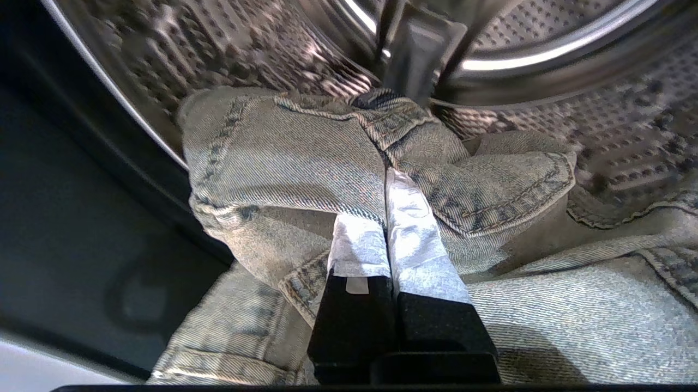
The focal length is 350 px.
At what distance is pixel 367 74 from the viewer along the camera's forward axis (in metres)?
0.525

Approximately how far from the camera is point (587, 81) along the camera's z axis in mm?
475

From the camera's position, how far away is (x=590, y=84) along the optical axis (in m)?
0.472

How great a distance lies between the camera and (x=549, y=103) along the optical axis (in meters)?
0.495

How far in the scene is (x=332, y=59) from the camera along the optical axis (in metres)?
0.491

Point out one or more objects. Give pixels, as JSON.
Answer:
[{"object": "clothes", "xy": [284, 158]}, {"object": "drum", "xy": [545, 70]}]

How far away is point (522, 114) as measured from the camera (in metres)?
0.505

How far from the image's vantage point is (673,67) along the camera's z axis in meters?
0.407
